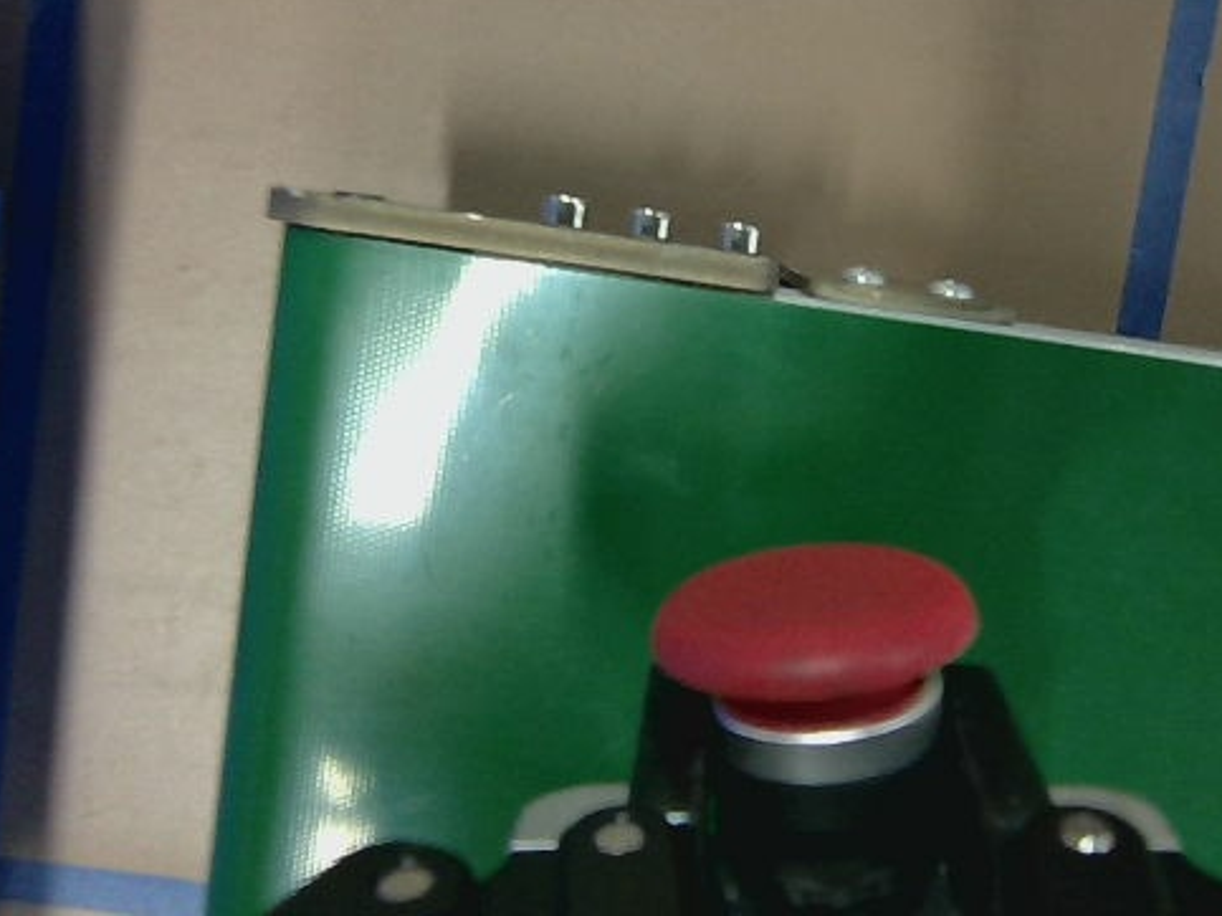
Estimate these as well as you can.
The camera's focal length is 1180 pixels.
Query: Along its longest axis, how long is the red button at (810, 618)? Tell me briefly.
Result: Around 4.0 cm, longest side.
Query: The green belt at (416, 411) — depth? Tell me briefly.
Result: Estimated at 19.8 cm.
